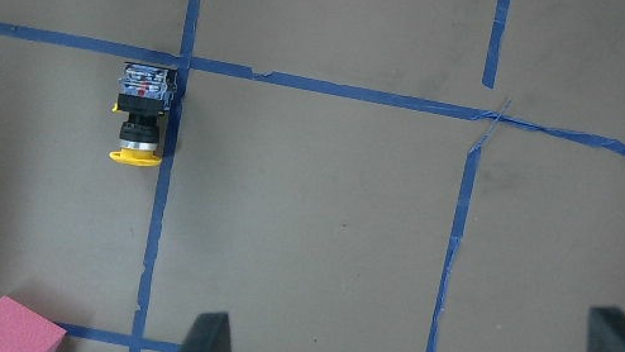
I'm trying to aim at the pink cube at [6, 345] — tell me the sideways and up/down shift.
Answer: left: 27.7 centimetres, down: 14.2 centimetres
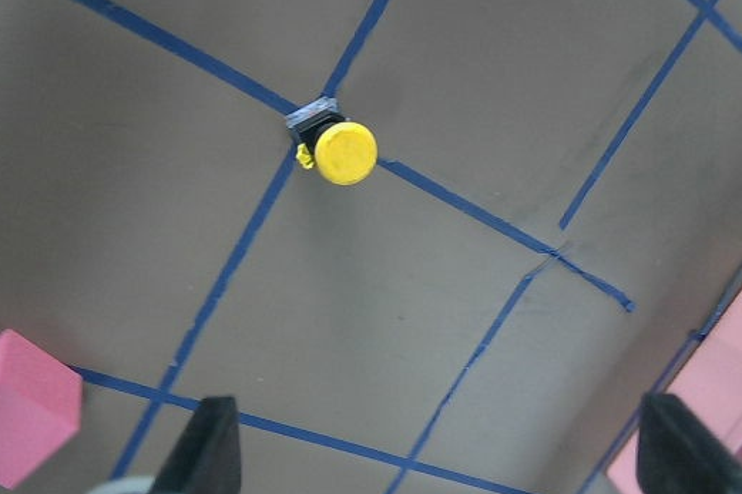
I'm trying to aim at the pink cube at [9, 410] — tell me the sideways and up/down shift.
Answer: left: 24.7 centimetres, down: 11.0 centimetres
